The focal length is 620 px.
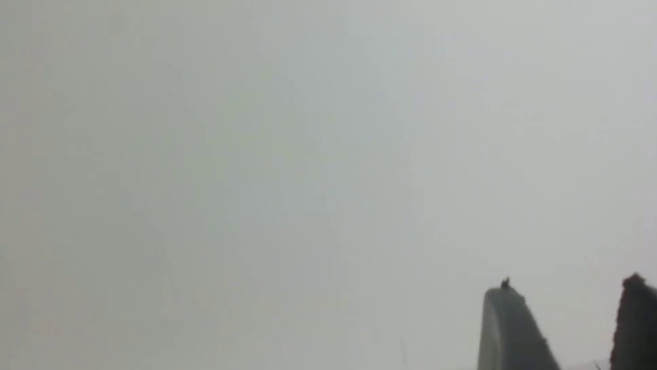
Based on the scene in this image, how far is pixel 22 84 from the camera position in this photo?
49.1cm

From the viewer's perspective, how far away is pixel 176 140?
520 millimetres

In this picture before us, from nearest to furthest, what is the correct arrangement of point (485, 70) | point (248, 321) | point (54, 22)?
point (54, 22)
point (485, 70)
point (248, 321)

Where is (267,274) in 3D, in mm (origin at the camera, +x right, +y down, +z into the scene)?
(-56, 82, 569)

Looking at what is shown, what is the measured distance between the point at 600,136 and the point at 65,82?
0.461 m

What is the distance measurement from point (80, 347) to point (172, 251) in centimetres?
13.0

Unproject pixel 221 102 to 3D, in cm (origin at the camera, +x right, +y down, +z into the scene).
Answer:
(-8.9, -6.8, 51.2)

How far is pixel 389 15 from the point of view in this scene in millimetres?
502

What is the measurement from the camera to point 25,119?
19.74 inches

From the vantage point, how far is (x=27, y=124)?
503mm

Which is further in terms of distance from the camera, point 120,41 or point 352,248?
point 352,248

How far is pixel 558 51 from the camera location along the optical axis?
53.0cm

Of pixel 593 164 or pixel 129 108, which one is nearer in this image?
pixel 129 108

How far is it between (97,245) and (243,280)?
131 mm

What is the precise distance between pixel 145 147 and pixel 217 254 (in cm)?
11.4

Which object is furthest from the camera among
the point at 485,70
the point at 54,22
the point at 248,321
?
the point at 248,321

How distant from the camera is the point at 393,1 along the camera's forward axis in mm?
499

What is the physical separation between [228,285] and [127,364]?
4.92 inches

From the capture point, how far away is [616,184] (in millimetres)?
578

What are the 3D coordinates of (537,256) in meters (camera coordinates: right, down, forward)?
(0.199, 0.068, 0.593)

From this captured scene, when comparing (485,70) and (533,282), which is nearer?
(485,70)

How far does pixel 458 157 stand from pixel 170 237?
0.265m

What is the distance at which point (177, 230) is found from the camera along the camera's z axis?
1.794ft
